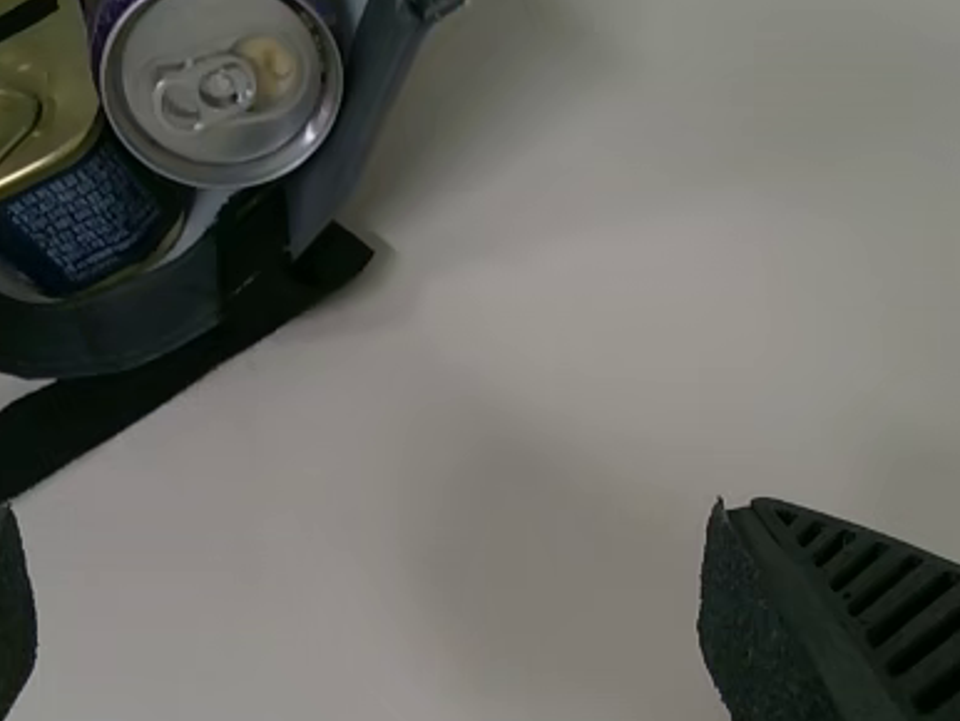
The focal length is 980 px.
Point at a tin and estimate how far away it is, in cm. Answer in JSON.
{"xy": [217, 53], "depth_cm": 21.0}
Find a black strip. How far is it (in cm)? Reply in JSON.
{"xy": [23, 16], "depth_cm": 25.2}
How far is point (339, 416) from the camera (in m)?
0.24
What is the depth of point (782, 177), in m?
0.23
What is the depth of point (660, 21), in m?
0.26
